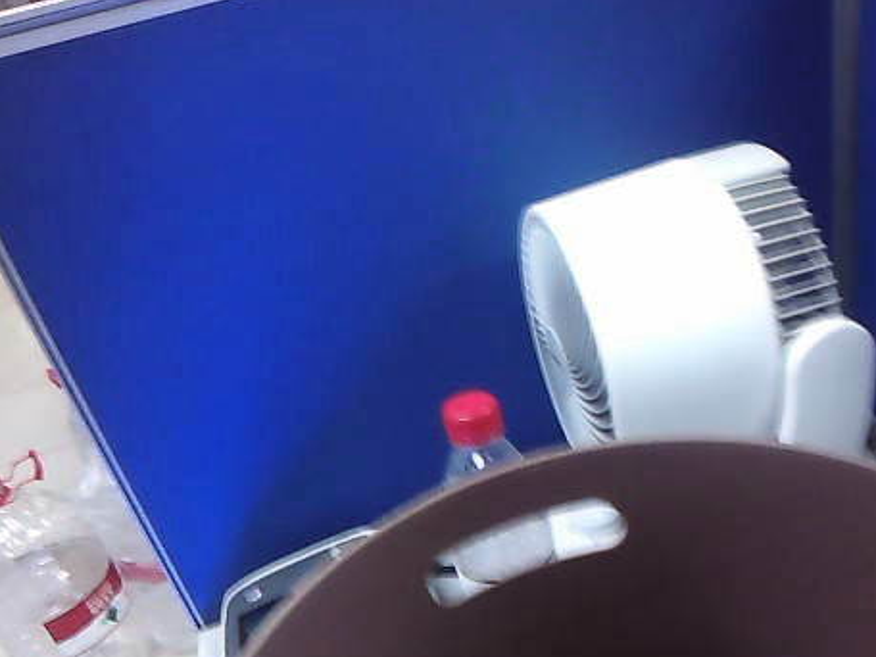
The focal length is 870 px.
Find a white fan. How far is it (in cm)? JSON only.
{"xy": [682, 304], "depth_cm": 47.3}
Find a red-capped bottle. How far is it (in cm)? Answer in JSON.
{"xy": [475, 431], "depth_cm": 49.0}
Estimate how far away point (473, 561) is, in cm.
29.1
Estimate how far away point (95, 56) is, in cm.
50.6
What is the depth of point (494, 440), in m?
0.50
